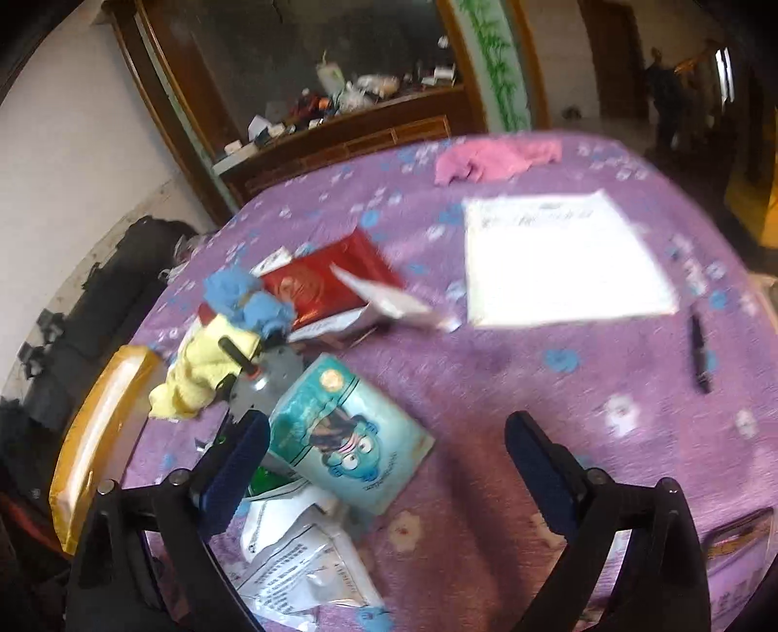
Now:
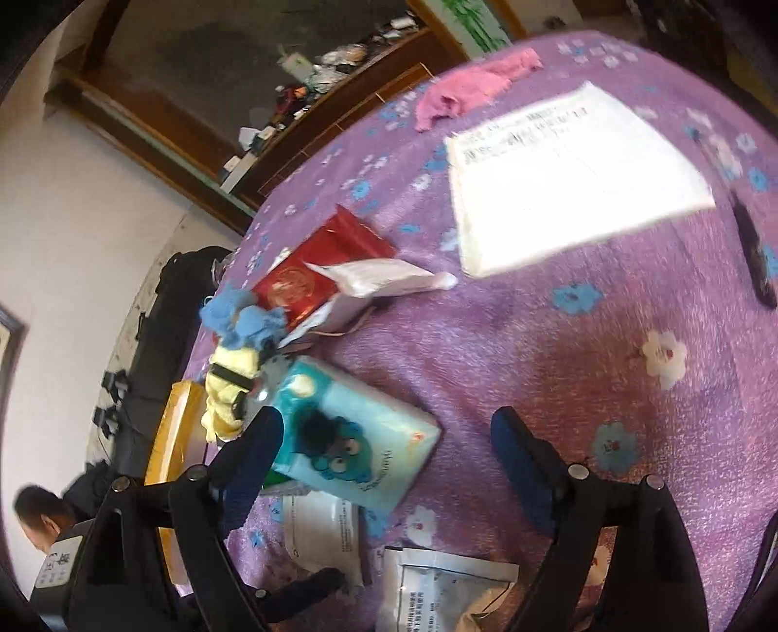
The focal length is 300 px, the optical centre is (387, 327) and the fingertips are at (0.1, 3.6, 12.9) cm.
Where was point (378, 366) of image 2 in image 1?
[381, 382]
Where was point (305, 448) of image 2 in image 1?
[320, 442]
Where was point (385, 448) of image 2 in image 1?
[393, 451]
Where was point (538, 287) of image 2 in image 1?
[530, 347]
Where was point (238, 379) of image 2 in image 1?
[241, 359]
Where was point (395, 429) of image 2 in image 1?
[405, 435]
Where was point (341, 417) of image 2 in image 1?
[361, 416]
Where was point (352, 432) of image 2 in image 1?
[368, 431]
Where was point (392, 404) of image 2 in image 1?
[405, 414]
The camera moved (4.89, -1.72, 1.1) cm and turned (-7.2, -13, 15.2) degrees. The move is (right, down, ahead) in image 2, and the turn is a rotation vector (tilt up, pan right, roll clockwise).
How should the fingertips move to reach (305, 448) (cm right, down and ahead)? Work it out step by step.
Same point in image 1: (320, 442)
Lens distortion: small
Without the rotation = (320, 442) rotated by (7.2, 13, -15.2) degrees = (415, 404)
Parallax in x = 415 − 305 = 110 px
Pixels from centre = 415 − 387 = 28 px
Depth = (focal length × move right − pixels from centre × move ahead) / parallax = (300 × 4.89 − 28 × 1.1) / 110 = (1467 − 30.8) / 110 = 1436.2 / 110 = 13.1 cm
Right of the camera ≈ -3.9 cm
Down from the camera ≈ 5.8 cm
From the fingertips = (right, down, depth) − fingertips = (-3.9, 5.8, 13.1) − (0.1, 3.6, 12.9) = (-4.0, 2.2, 0.2) cm
Between the fingers? no
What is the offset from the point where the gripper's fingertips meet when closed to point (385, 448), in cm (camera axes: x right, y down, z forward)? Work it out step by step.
Same point in image 1: (393, 451)
Lens distortion: small
Without the rotation = (393, 451) rotated by (7.2, 13, -15.2) degrees = (488, 398)
Parallax in x = 488 − 385 = 103 px
Pixels from centre = 488 − 387 = 101 px
Depth = (focal length × move right − pixels from centre × move ahead) / parallax = (300 × 4.89 − 101 × 1.1) / 103 = (1467 − 111.1) / 103 = 1355.9 / 103 = 13.2 cm
Right of the camera ≈ -0.1 cm
Down from the camera ≈ 5.7 cm
From the fingertips = (right, down, depth) − fingertips = (-0.1, 5.7, 13.2) − (0.1, 3.6, 12.9) = (-0.2, 2.1, 0.3) cm
Between the fingers? no
